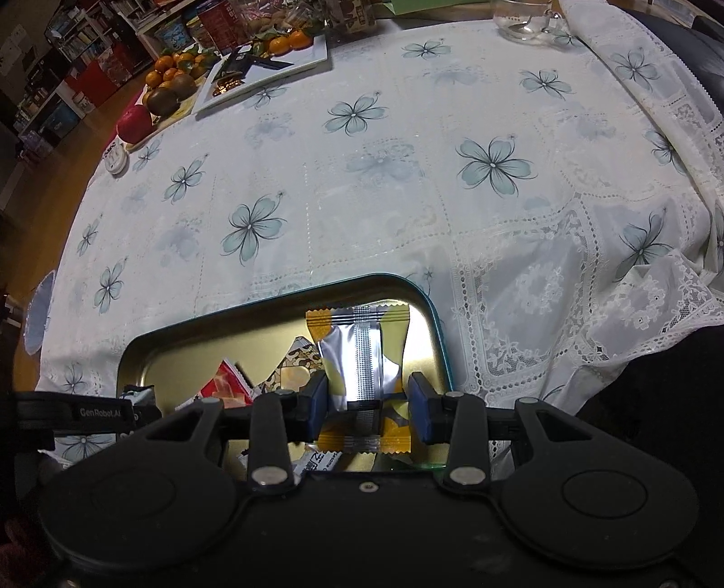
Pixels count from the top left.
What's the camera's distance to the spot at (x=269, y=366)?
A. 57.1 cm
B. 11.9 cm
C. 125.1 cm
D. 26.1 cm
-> D
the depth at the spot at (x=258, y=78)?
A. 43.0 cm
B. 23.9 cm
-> A
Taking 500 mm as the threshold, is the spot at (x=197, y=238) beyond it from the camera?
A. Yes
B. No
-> B
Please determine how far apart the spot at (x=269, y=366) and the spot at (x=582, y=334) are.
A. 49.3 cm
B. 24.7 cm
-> B
